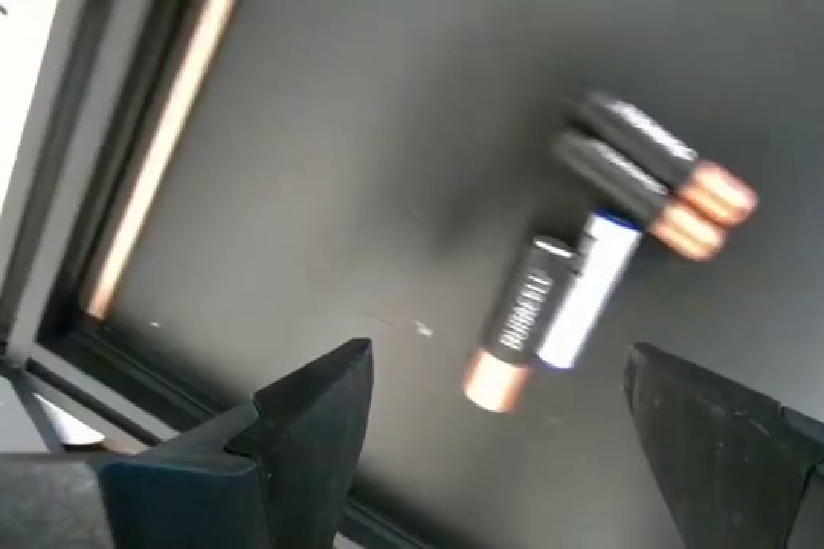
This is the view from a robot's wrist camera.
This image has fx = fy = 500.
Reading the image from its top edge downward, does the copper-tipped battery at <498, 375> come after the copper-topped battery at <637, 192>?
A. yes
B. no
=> A. yes
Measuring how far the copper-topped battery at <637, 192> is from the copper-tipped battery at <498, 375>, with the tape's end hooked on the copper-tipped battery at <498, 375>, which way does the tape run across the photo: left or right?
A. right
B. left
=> A. right
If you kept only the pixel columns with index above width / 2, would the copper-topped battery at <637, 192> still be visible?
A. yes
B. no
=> A. yes
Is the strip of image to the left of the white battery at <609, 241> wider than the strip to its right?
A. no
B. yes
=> B. yes
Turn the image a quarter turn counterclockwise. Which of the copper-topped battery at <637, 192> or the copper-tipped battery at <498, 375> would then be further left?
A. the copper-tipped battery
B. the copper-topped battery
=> B. the copper-topped battery
